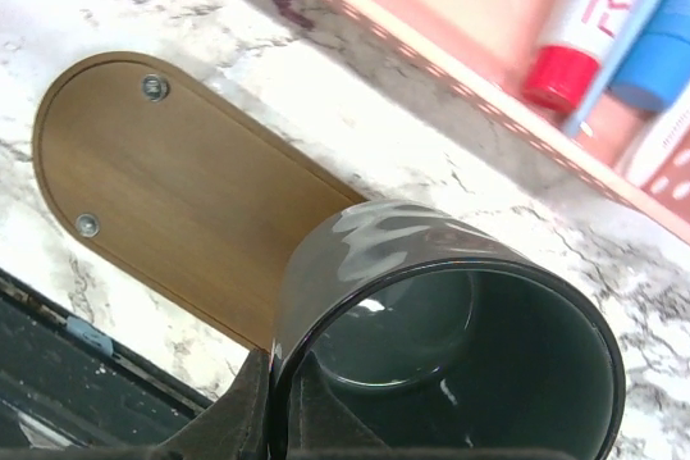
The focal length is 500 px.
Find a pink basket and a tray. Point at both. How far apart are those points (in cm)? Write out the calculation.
Pink basket: pixel (442, 26), depth ~ 23.9 cm
Tray: pixel (197, 201), depth ~ 24.7 cm
Difference across the image ~ 14.5 cm
Depth difference = 24.7 - 23.9 = 0.8 cm
Total distance = sqrt(difference across the image**2 + depth difference**2) = sqrt(14.5**2 + 0.8**2) = 14.5 cm
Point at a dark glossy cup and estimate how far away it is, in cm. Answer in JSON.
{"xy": [451, 342], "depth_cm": 19.9}
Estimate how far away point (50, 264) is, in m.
0.292
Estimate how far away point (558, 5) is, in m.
0.214
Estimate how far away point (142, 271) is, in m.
0.261
